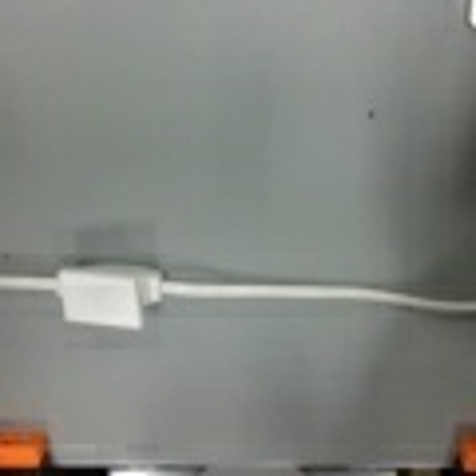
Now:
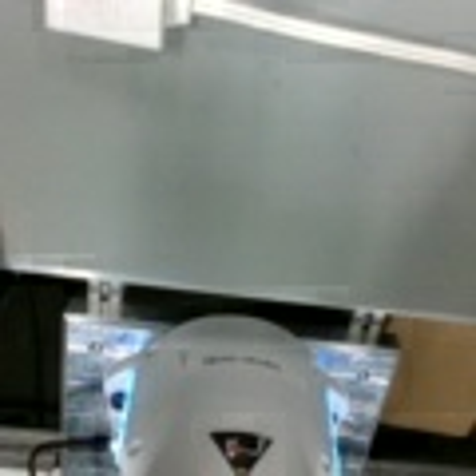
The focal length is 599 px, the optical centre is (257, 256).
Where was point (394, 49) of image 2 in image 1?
[306, 292]
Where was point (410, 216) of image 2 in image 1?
[349, 394]
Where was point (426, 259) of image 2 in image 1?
[370, 424]
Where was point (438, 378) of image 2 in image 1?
out of view
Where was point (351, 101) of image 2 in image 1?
[285, 324]
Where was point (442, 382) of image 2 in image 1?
out of view
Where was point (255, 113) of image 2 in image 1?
[218, 340]
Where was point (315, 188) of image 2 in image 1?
[272, 383]
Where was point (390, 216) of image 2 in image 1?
[333, 396]
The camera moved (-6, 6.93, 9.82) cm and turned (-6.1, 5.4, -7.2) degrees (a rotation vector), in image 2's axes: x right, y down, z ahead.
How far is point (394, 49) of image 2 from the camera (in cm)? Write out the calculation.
In image 1: (306, 292)
Lens distortion: small
Corrected for the turn = (306, 292) rotated by (6.1, -5.4, 7.2) degrees = (249, 231)
Parallax in y = 231 − 49 = 182 px
Pixels from centre = 231 − 256 = -25 px
Depth = (focal length × move down − pixels from centre × move ahead) / parallax = (599 × 6.93 − (-25) × 9.82) / 182 = (4151.07 − (-245.5)) / 182 = 4396.57 / 182 = 24.2 cm
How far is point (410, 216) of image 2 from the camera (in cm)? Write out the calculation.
In image 1: (349, 394)
Lens distortion: small
Corrected for the turn = (349, 394) rotated by (6.1, -5.4, 7.2) degrees = (277, 334)
Parallax in x = 277 − 410 = -133 px
Pixels from centre = 277 − 257 = 20 px
Depth = (focal length × move right − pixels from centre × move ahead) / parallax = (599 × (-6) − 20 × 9.82) / (-133) = (-3594 − 196.4) / (-133) = -3790.4 / (-133) = 28.5 cm
